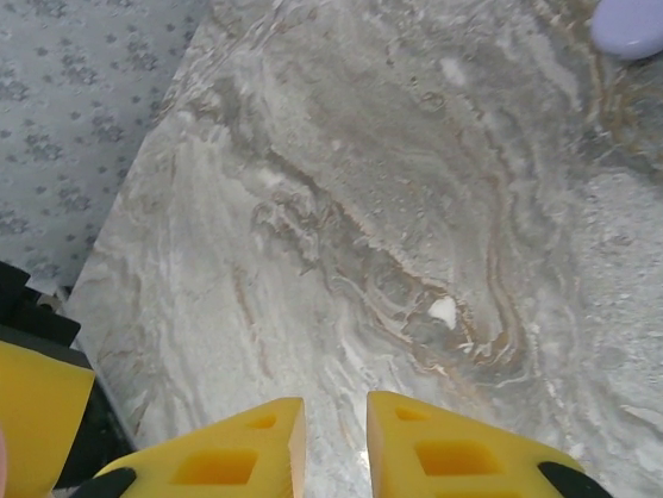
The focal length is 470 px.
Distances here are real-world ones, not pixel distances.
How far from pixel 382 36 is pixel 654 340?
311mm

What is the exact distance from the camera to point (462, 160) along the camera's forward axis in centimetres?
32.3

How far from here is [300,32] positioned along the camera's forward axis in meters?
0.479

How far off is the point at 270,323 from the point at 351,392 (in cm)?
10.3

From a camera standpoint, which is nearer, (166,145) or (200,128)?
(200,128)

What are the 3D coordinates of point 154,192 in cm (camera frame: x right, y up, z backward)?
(-22.8, 7.3, -59.4)

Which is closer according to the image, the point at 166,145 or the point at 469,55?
the point at 469,55

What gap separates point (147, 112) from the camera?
2.288 feet

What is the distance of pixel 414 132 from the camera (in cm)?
35.5

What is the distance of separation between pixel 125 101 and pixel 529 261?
0.617 meters

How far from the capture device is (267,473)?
63mm

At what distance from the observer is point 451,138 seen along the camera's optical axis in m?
0.333

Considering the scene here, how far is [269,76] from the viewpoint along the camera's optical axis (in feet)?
1.623

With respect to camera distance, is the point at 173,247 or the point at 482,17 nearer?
the point at 482,17

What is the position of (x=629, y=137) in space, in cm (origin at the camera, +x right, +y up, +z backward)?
(16.8, 6.3, -26.0)

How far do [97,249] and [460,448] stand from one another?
690 millimetres

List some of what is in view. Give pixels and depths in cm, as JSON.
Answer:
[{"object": "lavender case", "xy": [644, 12], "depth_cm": 25.1}]

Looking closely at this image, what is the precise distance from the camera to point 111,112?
2.182 feet
